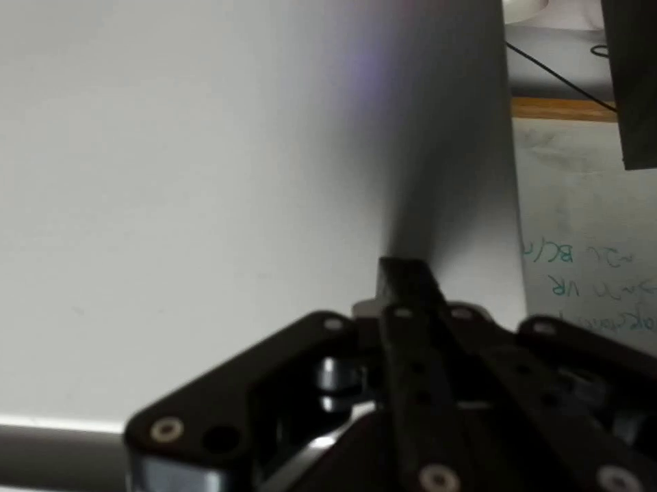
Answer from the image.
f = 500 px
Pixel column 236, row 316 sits 17.6 centimeters from the camera.
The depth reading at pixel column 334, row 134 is 16.8 centimeters.
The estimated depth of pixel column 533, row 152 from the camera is 128.6 centimeters.
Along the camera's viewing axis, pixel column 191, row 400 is 9.2 centimeters out.
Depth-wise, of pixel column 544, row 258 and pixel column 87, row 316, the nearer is pixel column 87, row 316.
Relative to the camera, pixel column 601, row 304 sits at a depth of 121.7 centimeters.
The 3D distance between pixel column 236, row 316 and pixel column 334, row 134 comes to 7.1 centimeters.
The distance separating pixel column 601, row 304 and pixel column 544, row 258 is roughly 16.2 centimeters.
